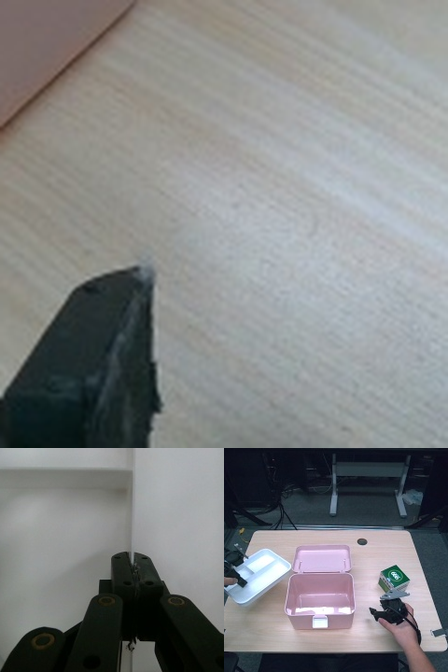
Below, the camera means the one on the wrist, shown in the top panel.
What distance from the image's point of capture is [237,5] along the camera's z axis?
0.612 feet

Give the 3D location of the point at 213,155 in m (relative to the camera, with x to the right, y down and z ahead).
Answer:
(-0.002, -0.015, 0.163)

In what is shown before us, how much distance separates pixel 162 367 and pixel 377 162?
0.064m

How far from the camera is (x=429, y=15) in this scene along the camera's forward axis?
0.184 metres

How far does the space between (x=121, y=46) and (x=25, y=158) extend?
3.8cm

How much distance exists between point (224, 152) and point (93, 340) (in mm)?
91

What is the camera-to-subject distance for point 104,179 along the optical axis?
16.1 centimetres

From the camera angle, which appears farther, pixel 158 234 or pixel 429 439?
pixel 158 234

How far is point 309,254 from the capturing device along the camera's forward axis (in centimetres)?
15.0

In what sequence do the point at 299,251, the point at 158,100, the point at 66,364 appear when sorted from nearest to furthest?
the point at 66,364 → the point at 299,251 → the point at 158,100

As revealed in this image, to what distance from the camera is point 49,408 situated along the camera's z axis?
0.067 m

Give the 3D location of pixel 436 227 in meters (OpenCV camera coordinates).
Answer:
(0.044, 0.001, 0.153)

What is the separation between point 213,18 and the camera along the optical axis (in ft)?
0.606

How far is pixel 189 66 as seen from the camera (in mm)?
177

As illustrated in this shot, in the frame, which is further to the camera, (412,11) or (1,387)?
(412,11)

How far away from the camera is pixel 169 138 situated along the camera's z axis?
0.545 feet

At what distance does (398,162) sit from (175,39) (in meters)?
0.061

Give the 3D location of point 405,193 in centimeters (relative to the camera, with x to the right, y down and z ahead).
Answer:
(3.9, -0.6, 15.7)

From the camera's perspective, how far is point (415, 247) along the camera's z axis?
0.493ft

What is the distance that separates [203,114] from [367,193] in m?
0.041

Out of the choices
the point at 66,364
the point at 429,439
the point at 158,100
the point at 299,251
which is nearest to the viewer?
the point at 66,364

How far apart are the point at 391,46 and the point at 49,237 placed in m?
0.091

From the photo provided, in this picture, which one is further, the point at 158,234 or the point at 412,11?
the point at 412,11
